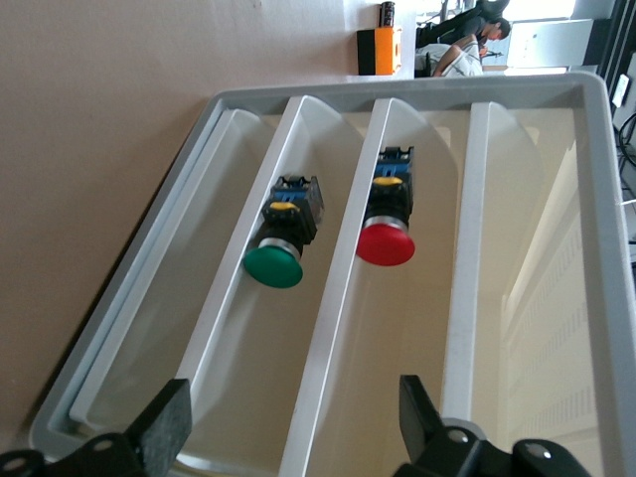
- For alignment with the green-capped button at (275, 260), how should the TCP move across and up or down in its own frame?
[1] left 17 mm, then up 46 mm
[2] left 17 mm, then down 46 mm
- 1
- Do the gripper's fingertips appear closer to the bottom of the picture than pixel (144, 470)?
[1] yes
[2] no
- 2
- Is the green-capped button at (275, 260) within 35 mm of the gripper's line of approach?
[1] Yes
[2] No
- 2
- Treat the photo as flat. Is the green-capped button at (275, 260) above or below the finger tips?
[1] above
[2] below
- 1
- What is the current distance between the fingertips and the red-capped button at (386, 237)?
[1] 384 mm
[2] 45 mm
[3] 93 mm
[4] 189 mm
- 3
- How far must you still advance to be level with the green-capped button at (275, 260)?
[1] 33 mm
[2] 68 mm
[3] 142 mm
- 2
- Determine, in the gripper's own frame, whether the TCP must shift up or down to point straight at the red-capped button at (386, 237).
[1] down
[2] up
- 2
